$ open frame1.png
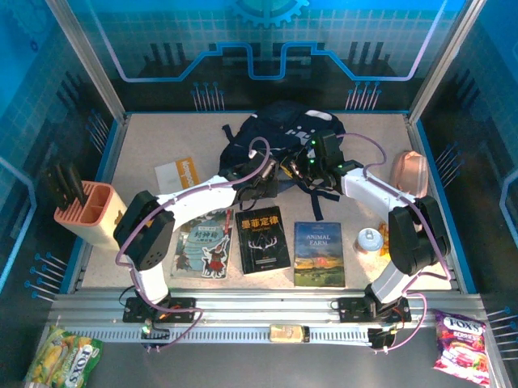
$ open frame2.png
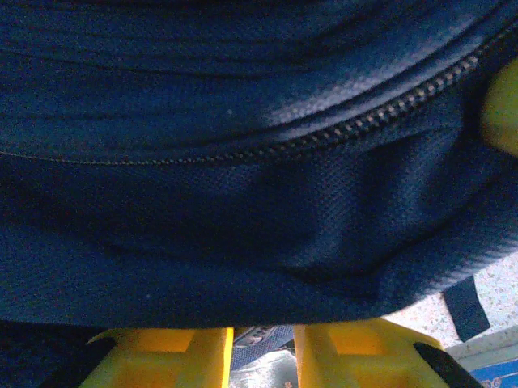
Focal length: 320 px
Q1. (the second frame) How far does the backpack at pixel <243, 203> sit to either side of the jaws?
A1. 4 mm left, more or less.

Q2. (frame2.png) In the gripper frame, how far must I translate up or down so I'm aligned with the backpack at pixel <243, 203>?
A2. I'd say 42 mm up.

